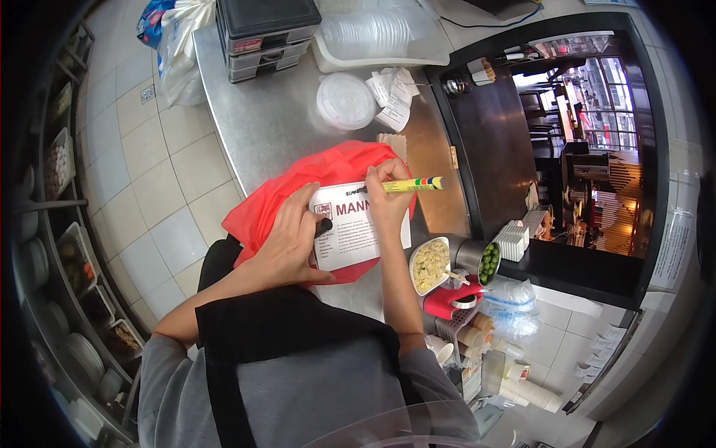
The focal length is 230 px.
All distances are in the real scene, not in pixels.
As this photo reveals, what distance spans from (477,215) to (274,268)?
701 millimetres

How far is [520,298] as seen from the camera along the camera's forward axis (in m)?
0.631

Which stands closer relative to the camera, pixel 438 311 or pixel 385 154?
pixel 385 154

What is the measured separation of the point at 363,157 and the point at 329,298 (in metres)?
0.327

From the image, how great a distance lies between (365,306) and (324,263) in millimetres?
309

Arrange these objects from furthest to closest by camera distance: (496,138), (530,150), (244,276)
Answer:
(530,150) → (496,138) → (244,276)

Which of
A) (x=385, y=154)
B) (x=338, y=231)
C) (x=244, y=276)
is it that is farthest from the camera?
(x=385, y=154)

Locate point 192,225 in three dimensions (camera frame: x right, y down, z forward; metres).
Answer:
(-0.957, -0.014, 1.008)

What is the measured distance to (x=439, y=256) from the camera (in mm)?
608

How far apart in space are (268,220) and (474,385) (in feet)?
4.313

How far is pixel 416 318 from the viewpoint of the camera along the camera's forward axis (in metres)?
0.377

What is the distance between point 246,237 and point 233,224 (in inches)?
1.32

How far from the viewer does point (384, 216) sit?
12.17 inches

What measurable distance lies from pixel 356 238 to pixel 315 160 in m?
0.162

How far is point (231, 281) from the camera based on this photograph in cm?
26.4

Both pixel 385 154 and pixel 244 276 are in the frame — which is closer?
pixel 244 276

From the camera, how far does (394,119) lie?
0.520 metres

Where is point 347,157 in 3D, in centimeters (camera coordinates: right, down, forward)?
(-3.2, -12.8, 40.0)

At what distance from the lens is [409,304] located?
0.373m

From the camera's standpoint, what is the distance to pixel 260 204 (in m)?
0.350

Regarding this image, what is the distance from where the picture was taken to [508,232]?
75.7cm

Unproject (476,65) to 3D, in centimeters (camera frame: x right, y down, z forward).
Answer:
(40.2, -59.1, 60.2)
